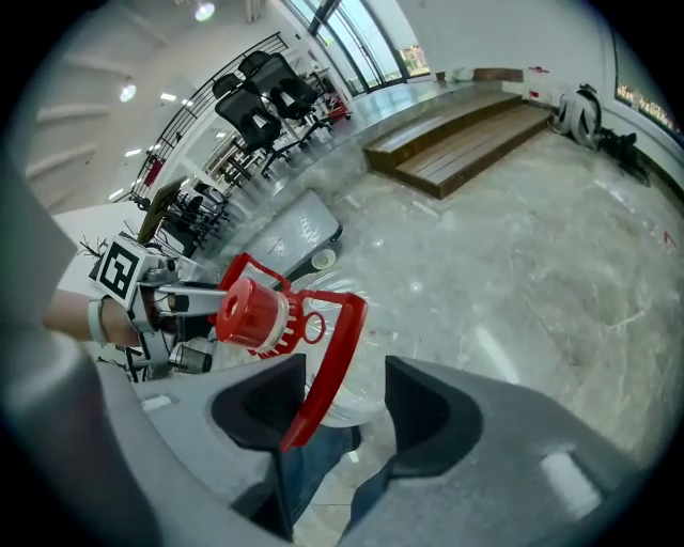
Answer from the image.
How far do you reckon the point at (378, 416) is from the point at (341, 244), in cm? 80.7 cm.
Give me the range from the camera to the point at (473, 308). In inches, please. 17.5 in.
